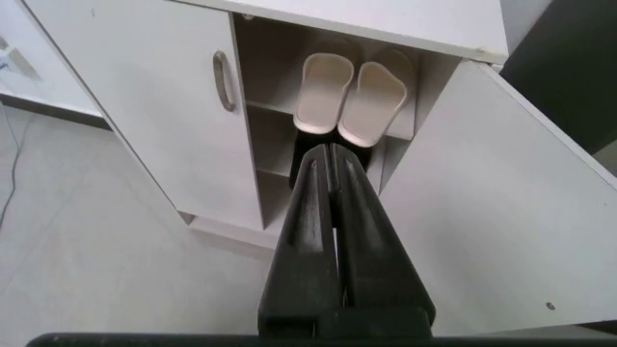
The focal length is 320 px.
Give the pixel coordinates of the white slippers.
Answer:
[372, 104]

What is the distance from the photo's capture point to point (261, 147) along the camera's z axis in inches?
28.95

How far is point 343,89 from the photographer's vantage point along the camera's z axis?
542 mm

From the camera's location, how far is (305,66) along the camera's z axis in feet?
1.822

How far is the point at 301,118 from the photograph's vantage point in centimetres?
53.4

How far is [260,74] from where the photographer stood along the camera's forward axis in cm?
57.9

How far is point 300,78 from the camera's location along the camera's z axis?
57.9 cm

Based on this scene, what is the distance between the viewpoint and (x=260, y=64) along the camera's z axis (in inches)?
22.95

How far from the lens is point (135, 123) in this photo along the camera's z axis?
611mm
